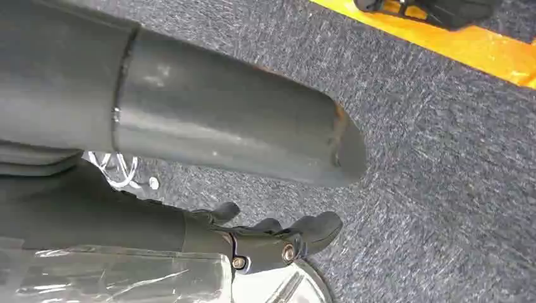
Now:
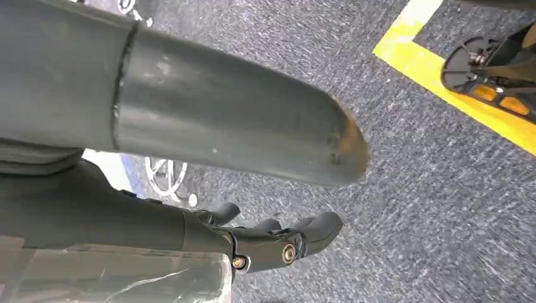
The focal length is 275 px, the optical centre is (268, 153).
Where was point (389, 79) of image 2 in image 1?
[310, 14]
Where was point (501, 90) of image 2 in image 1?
[403, 1]
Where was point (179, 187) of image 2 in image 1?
[135, 174]
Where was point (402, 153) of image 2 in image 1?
[337, 79]
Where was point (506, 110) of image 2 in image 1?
[411, 18]
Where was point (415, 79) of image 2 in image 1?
[333, 8]
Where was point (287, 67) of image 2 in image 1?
[211, 23]
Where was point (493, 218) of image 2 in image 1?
[418, 113]
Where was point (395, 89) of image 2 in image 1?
[318, 21]
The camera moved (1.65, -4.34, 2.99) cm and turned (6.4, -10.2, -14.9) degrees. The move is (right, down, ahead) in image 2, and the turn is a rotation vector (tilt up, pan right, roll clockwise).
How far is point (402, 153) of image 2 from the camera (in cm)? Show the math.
Match in image 1: (337, 79)
Lens distortion: small
Corrected for the turn = (337, 79) rotated by (-6.4, 10.2, 14.9) degrees = (404, 134)
Shift in y = 134 - 153 = -19 px
Pixels from centre = 134 - 153 = -19 px
Depth = (focal length · move down - pixels from centre · move ahead) / shift = (275 · (-4.34) - (-19) · 2.99) / (-19) = (-1193.5 - (-56.81)) / (-19) = -1136.69 / (-19) = 59.8 cm
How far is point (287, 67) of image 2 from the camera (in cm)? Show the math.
Match in image 1: (211, 23)
Lens distortion: small
Corrected for the turn = (211, 23) rotated by (-6.4, 10.2, 14.9) degrees = (291, 56)
Shift in y = 56 - 67 = -11 px
Pixels from centre = 56 - 153 = -97 px
Depth = (focal length · move down - pixels from centre · move ahead) / shift = (275 · (-4.34) - (-97) · 2.99) / (-11) = (-1193.5 - (-290.03)) / (-11) = -903.47 / (-11) = 82.1 cm
